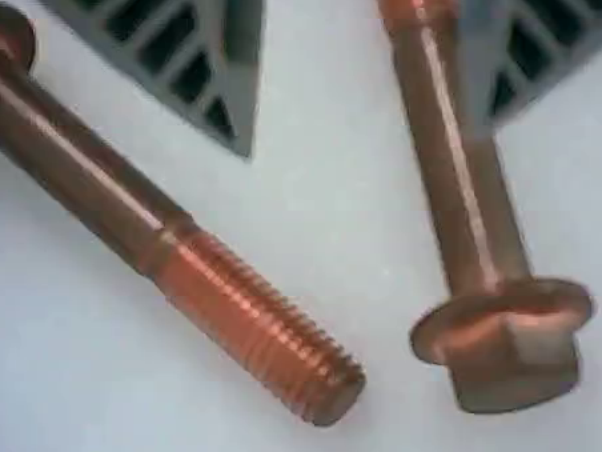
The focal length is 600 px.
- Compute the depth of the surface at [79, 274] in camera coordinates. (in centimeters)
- 16.9 centimeters
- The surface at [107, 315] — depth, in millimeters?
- 173 millimeters
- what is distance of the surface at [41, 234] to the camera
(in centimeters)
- 16.5 centimeters
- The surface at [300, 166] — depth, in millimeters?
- 178 millimeters
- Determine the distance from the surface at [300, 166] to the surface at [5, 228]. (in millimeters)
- 85 millimeters
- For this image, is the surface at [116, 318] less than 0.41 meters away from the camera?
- Yes
